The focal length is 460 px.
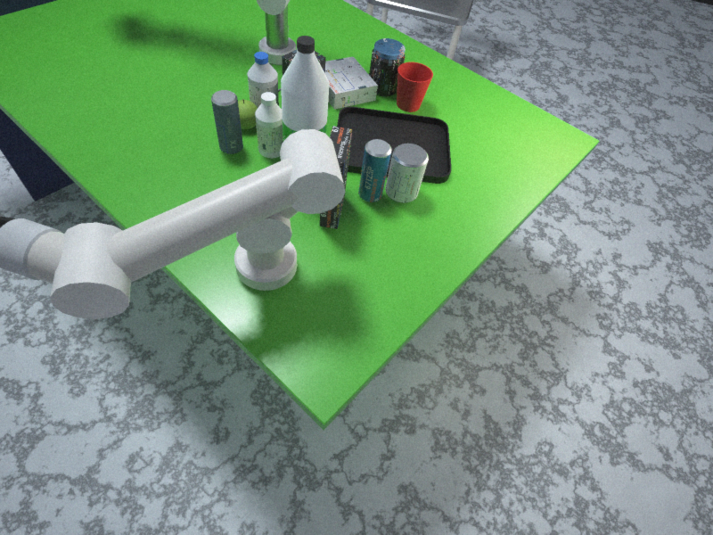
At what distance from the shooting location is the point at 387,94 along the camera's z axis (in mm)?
1225

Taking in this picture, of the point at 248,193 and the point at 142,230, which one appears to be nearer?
the point at 142,230

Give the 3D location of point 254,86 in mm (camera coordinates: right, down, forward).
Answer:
(-234, -416, 1052)

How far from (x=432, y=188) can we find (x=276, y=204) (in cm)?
49.1

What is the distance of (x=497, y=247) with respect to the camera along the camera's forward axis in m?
0.978

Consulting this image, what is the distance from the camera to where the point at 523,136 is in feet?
3.928

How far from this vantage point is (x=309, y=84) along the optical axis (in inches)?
31.72

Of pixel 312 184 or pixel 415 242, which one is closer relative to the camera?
pixel 312 184

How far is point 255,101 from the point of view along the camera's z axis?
1.084 meters

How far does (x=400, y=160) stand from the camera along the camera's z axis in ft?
3.040

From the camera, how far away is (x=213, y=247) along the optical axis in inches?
34.93

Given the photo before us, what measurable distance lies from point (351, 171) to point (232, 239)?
32.0 centimetres

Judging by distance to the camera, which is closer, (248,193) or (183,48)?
(248,193)

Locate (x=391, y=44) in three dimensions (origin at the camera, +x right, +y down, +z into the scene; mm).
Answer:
(90, -569, 1169)

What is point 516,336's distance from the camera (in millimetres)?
1550

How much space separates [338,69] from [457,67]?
390 millimetres

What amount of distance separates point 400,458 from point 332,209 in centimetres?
76.9

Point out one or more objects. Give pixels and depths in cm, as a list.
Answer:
- can [405,172]: 93.5 cm
- bottle [269,126]: 97.9 cm
